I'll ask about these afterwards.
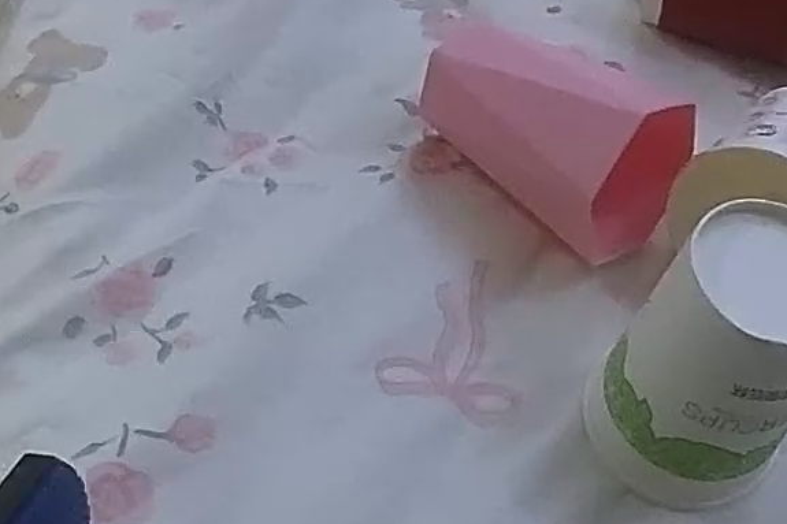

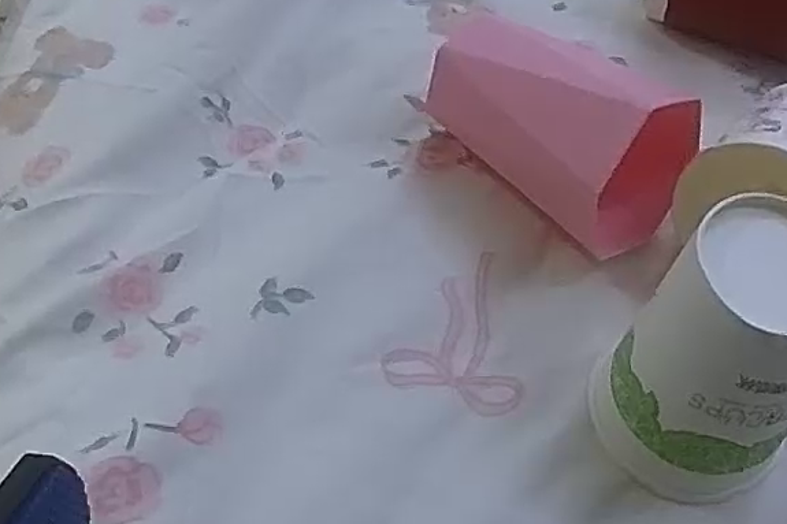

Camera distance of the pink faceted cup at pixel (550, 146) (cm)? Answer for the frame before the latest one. 28.6
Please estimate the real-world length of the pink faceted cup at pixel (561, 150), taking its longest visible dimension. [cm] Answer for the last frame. 10.4
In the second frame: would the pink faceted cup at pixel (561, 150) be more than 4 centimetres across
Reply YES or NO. YES.
